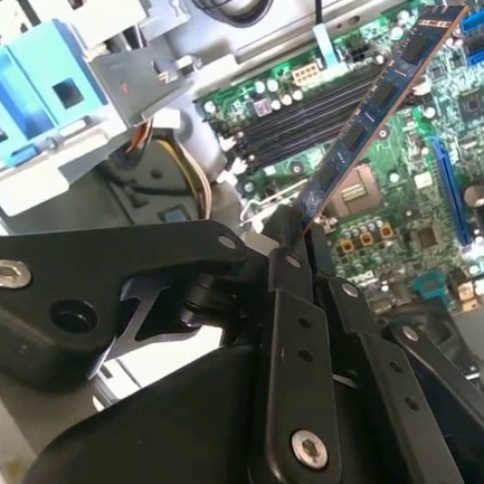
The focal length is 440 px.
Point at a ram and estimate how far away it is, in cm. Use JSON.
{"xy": [376, 106], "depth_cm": 15.0}
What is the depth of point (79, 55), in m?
0.19
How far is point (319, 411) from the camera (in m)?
0.07
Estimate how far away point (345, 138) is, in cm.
15.7
